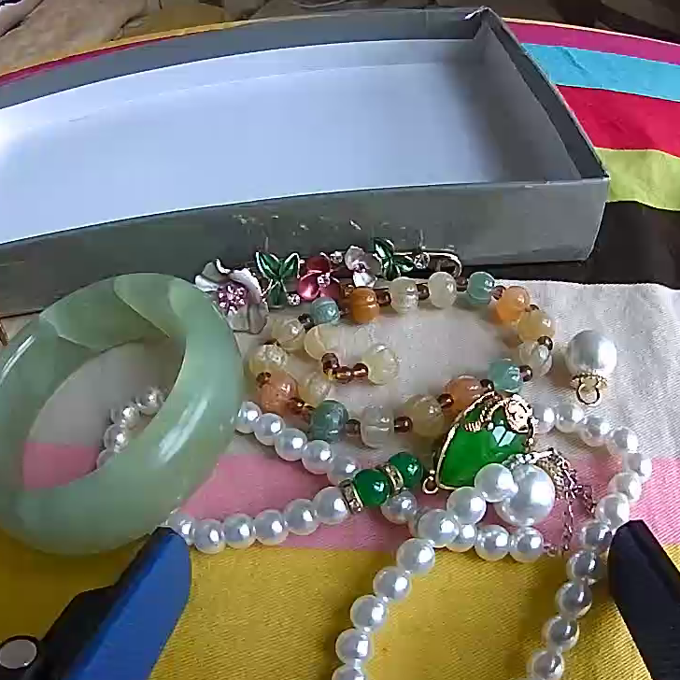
Q1. Which side edge, right or left, could the green pendant @ (x=493, y=430) reach only after the longer sideways trip?
A1. left

Q2. If you cut the picture in two and binned the half with the green pendant @ (x=493, y=430), which half, right or left, did you bin?
A2. right

